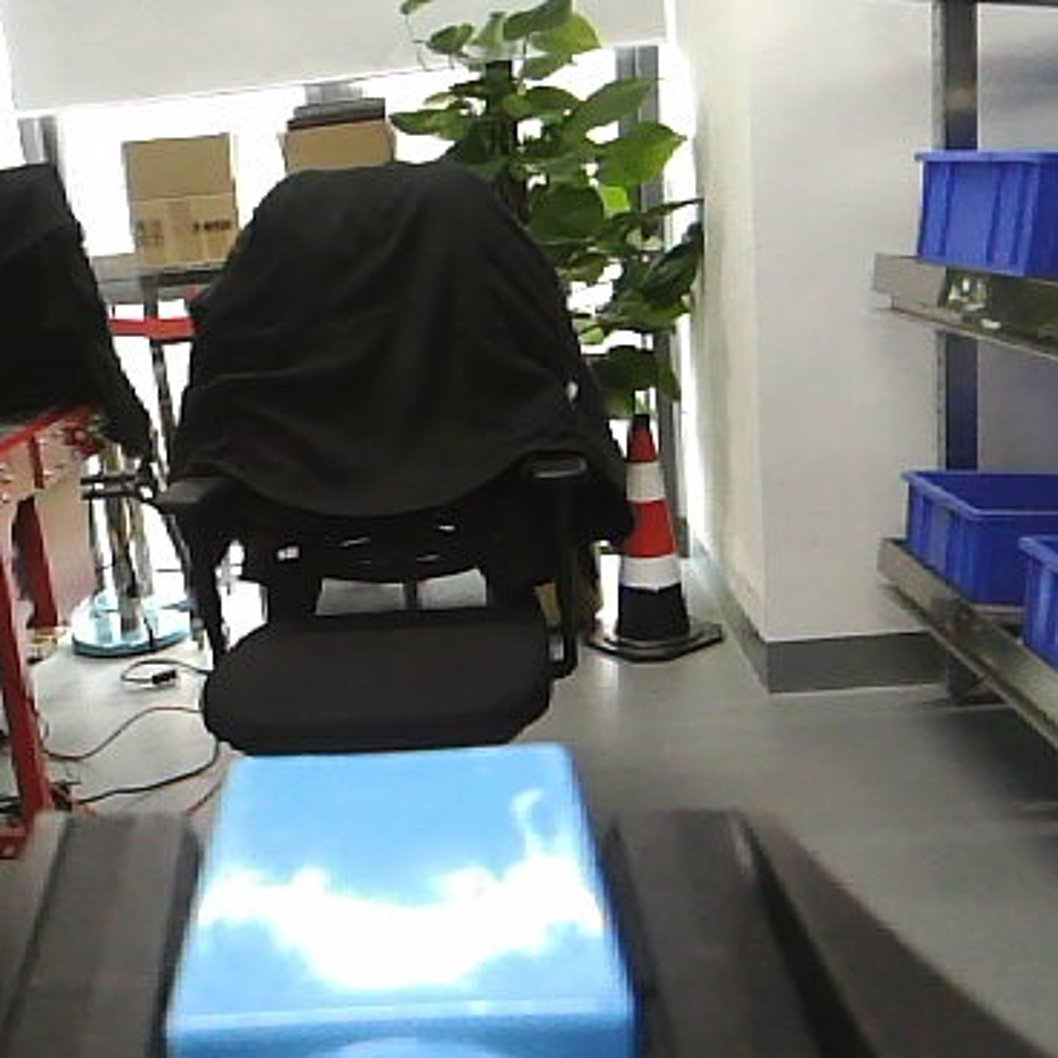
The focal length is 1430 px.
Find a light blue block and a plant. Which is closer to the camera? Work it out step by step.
Light blue block: at (401, 978), depth ≈ 8.4 cm
Plant: at (553, 127), depth ≈ 306.8 cm
Depths: 8.4 < 306.8
Closer to the camera: light blue block
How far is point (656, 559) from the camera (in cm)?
305.4
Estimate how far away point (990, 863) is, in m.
2.114
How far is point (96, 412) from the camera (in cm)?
255.7
